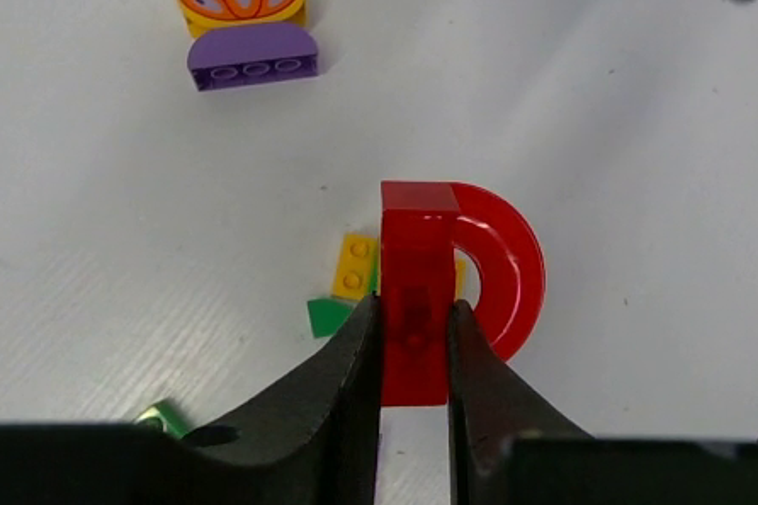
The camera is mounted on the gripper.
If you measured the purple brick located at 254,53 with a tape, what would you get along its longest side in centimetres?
6.2 cm

